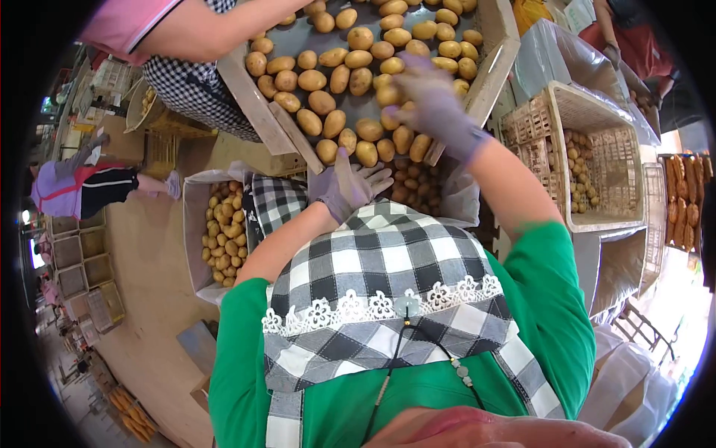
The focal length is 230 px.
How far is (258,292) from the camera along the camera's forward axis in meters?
0.241

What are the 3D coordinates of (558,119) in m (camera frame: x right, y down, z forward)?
(0.411, -0.249, 0.321)

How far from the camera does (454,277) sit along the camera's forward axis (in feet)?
0.690

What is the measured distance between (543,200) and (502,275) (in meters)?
0.146

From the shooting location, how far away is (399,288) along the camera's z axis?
0.214 m

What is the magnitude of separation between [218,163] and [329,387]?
1.583 metres

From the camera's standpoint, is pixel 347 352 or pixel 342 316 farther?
pixel 342 316

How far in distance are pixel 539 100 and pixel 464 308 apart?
549mm

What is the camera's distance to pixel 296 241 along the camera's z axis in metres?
0.317

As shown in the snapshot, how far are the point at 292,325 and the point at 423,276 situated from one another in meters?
0.129

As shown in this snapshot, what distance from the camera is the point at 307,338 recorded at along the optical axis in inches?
6.60

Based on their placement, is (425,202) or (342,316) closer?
(342,316)

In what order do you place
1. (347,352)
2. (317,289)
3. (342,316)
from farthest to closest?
(317,289), (342,316), (347,352)

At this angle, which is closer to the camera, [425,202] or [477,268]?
[477,268]

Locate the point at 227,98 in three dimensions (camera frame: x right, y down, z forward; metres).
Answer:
(-0.295, -0.283, 0.347)

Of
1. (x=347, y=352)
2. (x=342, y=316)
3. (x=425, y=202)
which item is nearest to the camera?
(x=347, y=352)

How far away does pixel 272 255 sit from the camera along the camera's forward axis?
292 millimetres

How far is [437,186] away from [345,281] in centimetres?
72.6

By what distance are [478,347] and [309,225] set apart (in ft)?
0.907

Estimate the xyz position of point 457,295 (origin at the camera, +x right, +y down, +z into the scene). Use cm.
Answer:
(8.0, 5.6, 19.2)

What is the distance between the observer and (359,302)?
0.188 metres

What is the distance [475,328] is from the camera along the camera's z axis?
0.171m

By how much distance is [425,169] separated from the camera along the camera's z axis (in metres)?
0.844
